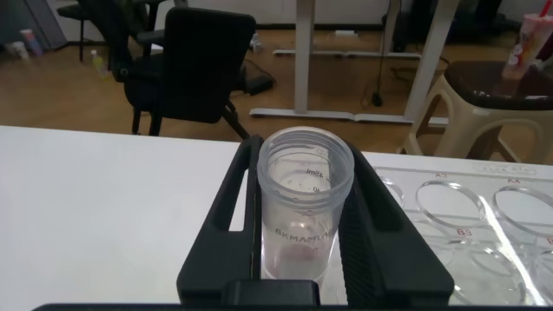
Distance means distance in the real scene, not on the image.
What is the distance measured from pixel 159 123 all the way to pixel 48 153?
65.7 centimetres

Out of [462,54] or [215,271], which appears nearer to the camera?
[215,271]

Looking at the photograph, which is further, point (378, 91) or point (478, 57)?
point (478, 57)

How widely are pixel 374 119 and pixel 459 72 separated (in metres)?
0.60

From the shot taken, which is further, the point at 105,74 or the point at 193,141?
the point at 105,74

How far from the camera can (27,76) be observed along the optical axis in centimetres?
219.5

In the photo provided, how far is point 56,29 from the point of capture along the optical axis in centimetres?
260.4

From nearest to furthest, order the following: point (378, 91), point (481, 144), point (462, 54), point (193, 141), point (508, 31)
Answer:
1. point (193, 141)
2. point (481, 144)
3. point (378, 91)
4. point (462, 54)
5. point (508, 31)

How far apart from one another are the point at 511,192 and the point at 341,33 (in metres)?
2.79

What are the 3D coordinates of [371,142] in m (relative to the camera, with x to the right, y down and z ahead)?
(0.482, -0.063, 1.425)

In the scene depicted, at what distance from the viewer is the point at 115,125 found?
1617mm

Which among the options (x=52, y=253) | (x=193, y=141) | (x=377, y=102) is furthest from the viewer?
(x=377, y=102)

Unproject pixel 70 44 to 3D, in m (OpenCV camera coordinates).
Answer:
(-1.993, -1.072, 2.701)

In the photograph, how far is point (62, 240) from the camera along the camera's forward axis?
21.5cm

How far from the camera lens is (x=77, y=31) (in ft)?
8.71

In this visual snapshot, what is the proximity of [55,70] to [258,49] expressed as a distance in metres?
1.66

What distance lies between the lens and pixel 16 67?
7.672 feet

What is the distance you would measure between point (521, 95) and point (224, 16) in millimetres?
891

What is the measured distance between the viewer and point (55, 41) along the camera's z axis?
259.9 centimetres

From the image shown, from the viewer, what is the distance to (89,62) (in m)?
2.35

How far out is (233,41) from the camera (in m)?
0.82

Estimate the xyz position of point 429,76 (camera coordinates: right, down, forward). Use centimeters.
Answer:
(72.8, -37.4, 134.1)

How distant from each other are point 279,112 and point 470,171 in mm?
1395
